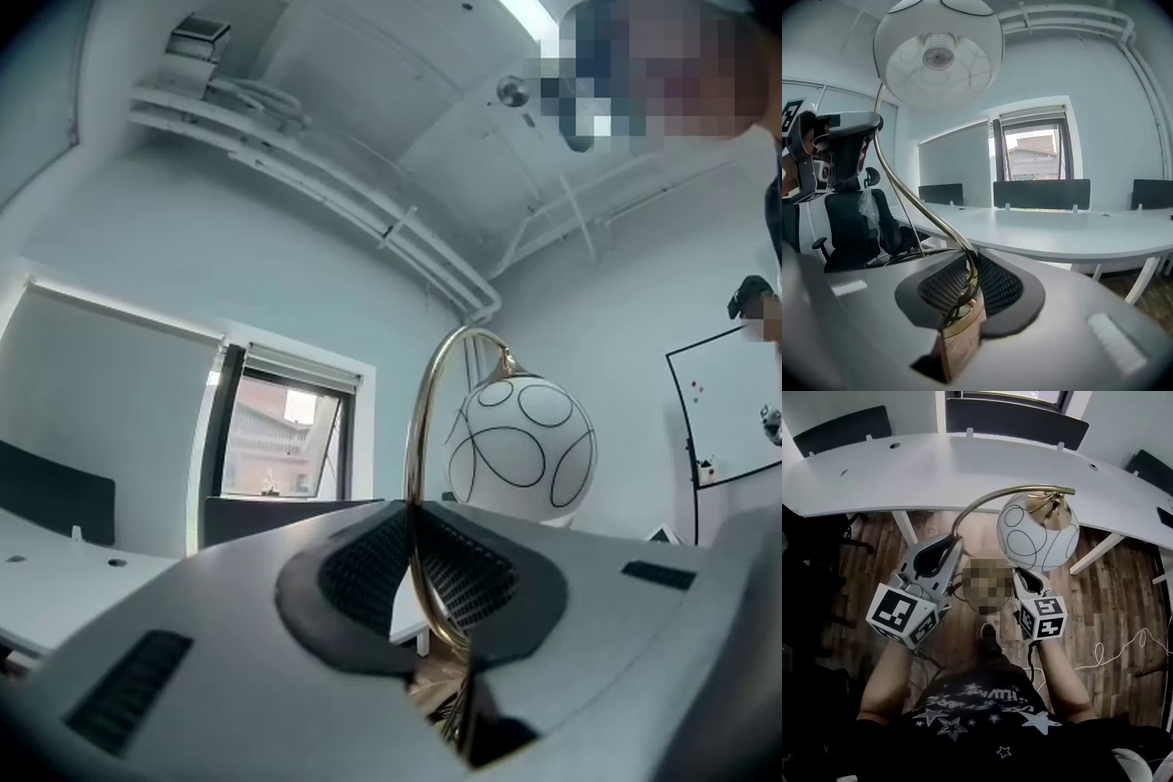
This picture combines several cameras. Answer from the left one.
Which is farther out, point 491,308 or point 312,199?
point 491,308

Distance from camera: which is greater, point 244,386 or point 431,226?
point 431,226

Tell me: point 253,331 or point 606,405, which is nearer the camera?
point 253,331

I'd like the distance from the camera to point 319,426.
around 1.40m

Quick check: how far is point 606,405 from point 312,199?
around 2.77m

